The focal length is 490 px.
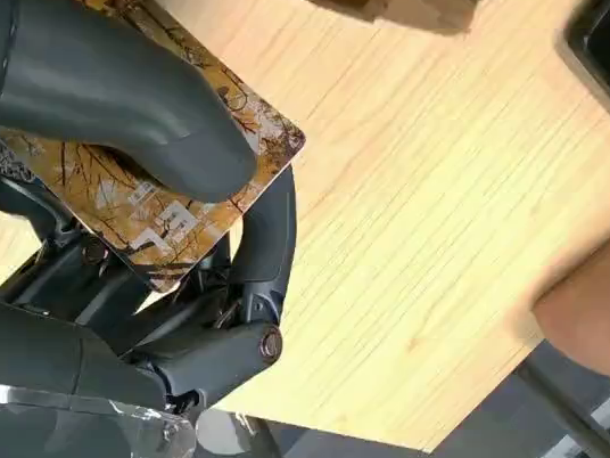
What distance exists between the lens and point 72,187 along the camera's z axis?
0.361 feet

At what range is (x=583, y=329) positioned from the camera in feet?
1.316

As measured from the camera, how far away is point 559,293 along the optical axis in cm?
42.7

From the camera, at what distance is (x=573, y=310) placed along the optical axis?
0.410 metres
